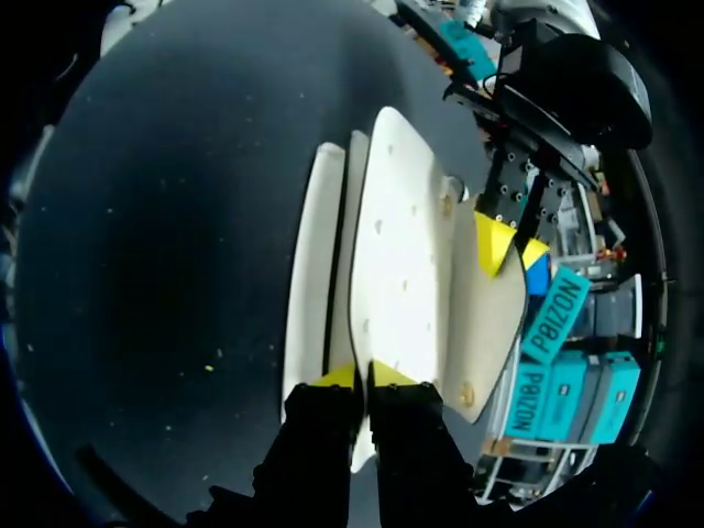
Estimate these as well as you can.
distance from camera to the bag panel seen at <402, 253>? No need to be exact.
The bag panel seen at <402, 253> sits about 13 centimeters away.
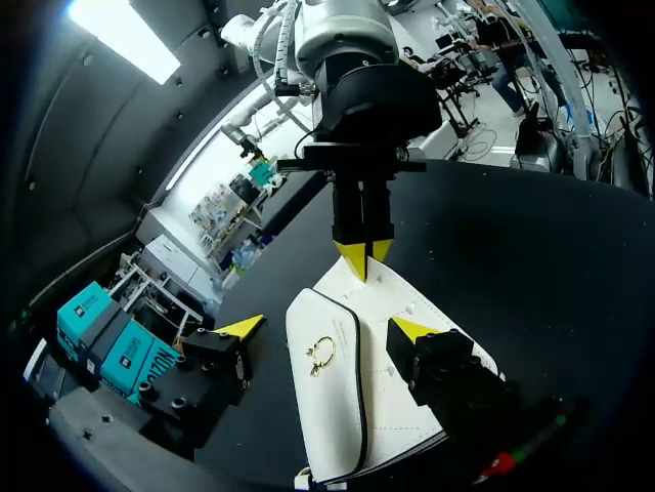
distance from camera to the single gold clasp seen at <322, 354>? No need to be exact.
The single gold clasp seen at <322, 354> sits about 16 centimeters away.
